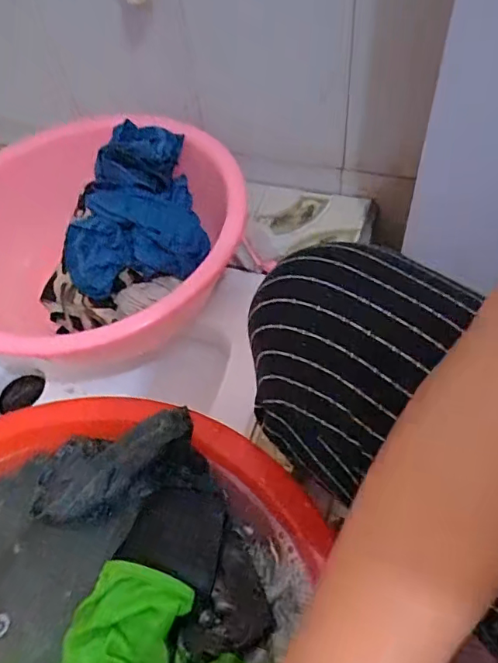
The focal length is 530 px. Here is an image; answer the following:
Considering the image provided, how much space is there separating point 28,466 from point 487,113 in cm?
43.5

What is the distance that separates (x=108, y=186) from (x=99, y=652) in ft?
1.534

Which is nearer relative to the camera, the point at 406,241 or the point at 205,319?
the point at 406,241

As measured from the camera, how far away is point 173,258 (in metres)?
0.625

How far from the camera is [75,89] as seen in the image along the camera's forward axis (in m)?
0.772

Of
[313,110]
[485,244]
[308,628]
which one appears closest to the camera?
[308,628]

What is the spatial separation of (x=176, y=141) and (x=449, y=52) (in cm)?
46.0

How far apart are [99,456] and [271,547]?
15.2 centimetres

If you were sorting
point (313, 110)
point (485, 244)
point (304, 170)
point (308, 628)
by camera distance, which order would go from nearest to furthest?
1. point (308, 628)
2. point (485, 244)
3. point (313, 110)
4. point (304, 170)

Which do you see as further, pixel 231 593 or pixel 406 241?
pixel 406 241

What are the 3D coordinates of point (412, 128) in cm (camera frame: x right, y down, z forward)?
(19.3, -24.0, 62.7)

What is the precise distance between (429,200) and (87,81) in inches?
21.07

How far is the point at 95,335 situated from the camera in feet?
1.735

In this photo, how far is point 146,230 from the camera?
1.940 feet

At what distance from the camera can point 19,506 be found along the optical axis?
0.431m

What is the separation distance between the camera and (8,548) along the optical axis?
0.416 metres

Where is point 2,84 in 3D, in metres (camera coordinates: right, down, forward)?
(-0.376, -0.379, 0.811)

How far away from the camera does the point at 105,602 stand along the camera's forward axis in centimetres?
36.7

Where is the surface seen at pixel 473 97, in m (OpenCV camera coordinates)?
(0.132, -0.138, 0.311)

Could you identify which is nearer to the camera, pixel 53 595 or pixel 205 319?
pixel 53 595

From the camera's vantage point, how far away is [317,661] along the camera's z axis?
0.665 ft

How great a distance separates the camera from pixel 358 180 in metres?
0.739

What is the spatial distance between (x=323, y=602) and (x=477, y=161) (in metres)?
0.335
